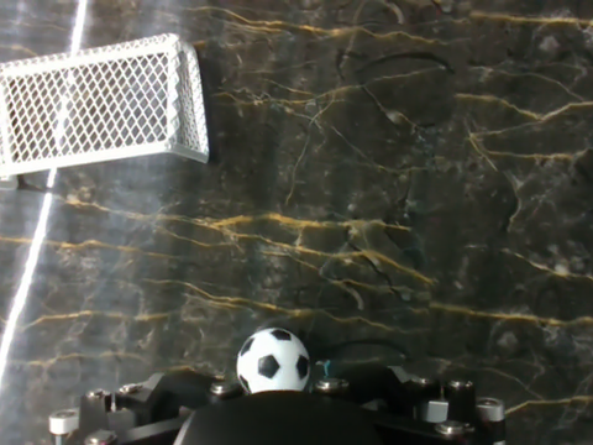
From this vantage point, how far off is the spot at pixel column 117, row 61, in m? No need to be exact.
0.30m.
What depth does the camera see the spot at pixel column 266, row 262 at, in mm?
295mm.
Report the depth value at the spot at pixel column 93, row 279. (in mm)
305mm.
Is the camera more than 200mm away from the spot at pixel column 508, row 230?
Yes.
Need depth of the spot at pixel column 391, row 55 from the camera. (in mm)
287mm.
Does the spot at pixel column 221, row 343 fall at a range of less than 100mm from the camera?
No.
